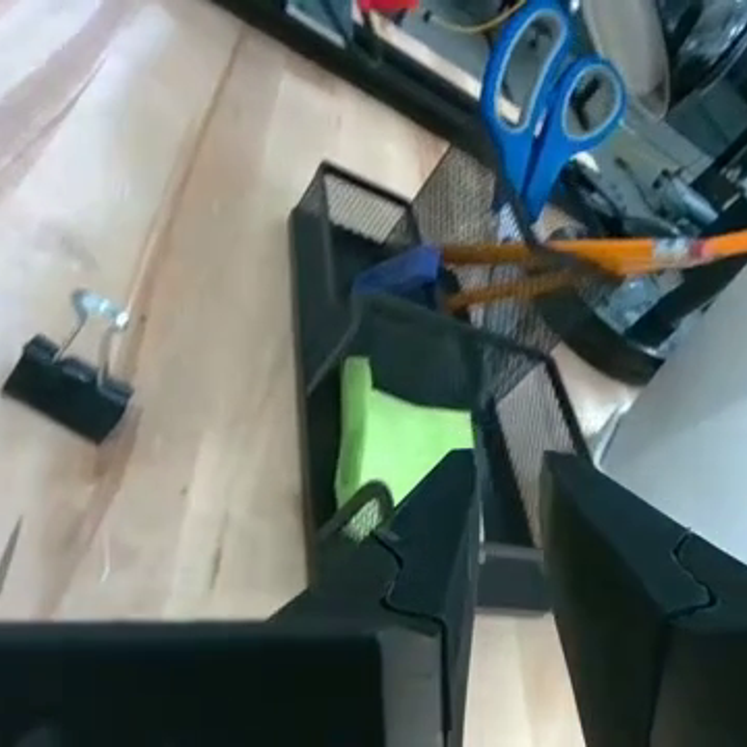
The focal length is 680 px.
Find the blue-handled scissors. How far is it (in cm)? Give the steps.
Pixel: (546, 137)
Edge pixels: (487, 60), (589, 148)
Span in pixels = √((589 − 487)² + (148 − 60)²) = 135 px
Physical span ≈ 6.6 cm
Depth = focal length × physical span ÷ span in pixels = 680 × 6.6 ÷ 135 = 33.2 cm
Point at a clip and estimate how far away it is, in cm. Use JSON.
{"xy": [67, 386], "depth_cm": 20.2}
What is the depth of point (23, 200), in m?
0.253
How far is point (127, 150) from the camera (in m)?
0.306
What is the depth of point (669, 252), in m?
0.249
